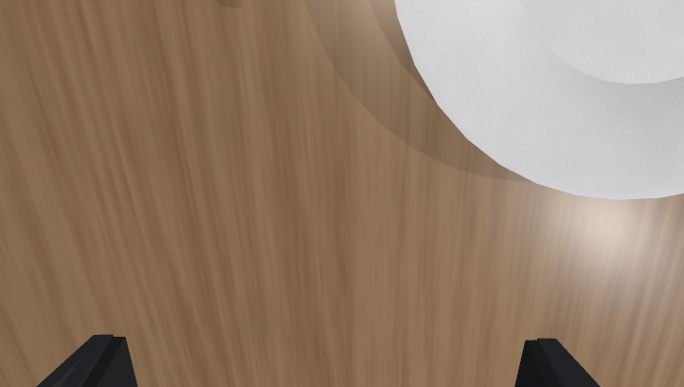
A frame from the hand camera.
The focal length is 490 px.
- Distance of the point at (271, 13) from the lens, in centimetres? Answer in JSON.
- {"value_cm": 15.2}
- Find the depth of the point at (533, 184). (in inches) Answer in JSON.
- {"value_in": 6.9}
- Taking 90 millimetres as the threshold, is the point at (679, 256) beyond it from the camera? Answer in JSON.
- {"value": true}
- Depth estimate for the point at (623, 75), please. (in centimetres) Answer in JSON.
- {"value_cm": 15.4}
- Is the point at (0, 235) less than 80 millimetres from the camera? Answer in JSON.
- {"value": false}
